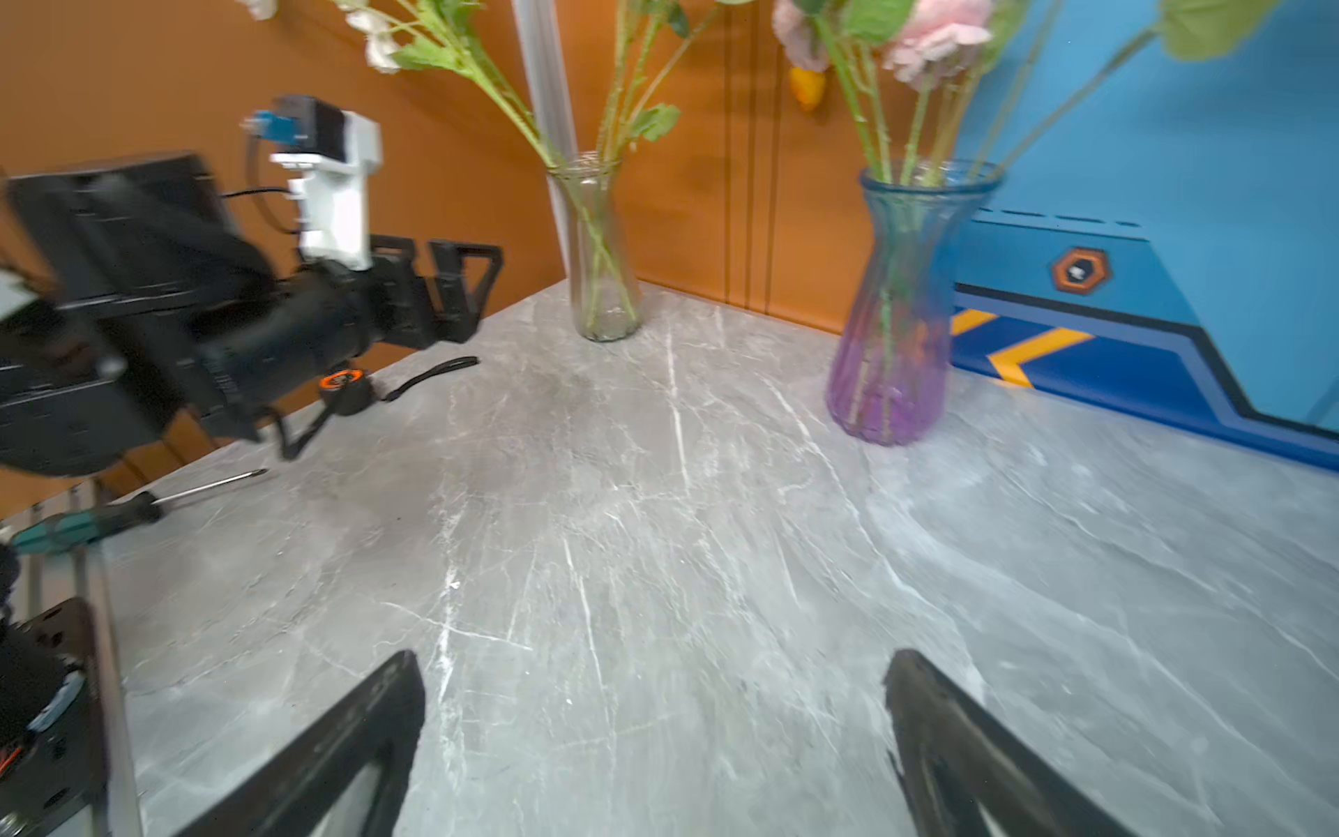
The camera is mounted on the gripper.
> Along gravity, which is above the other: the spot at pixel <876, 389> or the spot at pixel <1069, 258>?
the spot at pixel <1069, 258>
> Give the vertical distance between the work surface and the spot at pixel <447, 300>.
approximately 19.0 centimetres
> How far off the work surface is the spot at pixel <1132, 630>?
approximately 0.0 centimetres
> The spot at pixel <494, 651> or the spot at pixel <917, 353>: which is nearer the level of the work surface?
the spot at pixel <494, 651>
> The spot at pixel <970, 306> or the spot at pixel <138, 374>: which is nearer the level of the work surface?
the spot at pixel <970, 306>
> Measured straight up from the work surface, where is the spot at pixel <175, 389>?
approximately 20.1 centimetres
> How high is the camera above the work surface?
approximately 31.6 centimetres
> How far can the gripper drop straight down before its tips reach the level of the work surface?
approximately 22.1 centimetres
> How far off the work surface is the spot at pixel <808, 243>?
approximately 9.3 centimetres
